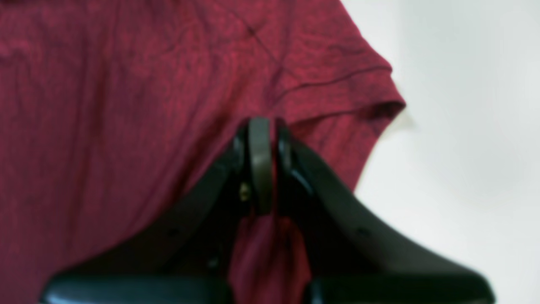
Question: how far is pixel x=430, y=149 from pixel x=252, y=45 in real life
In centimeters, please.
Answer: 11.3 centimeters

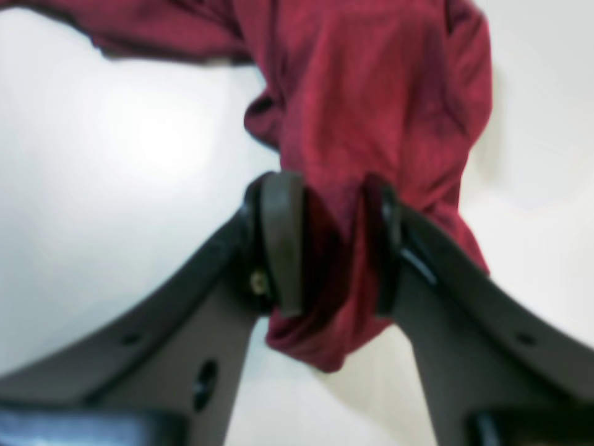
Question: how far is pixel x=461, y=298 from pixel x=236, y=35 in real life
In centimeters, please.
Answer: 20.1 centimeters

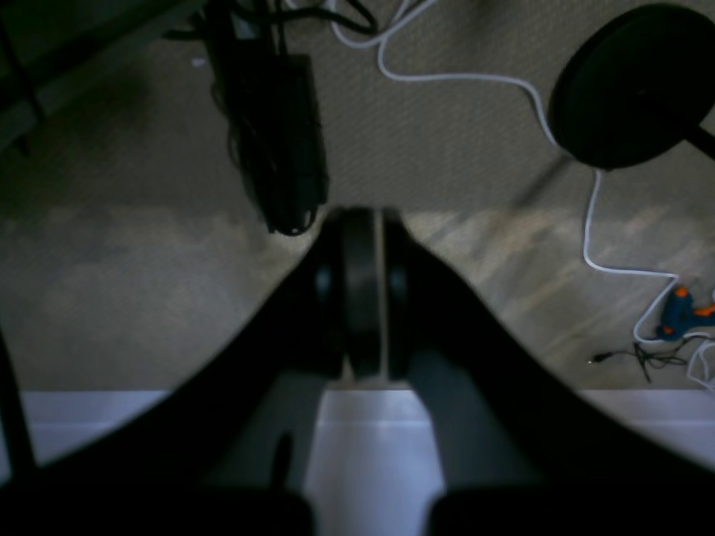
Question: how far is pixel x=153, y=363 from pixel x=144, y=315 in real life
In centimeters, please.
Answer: 17.7 centimeters

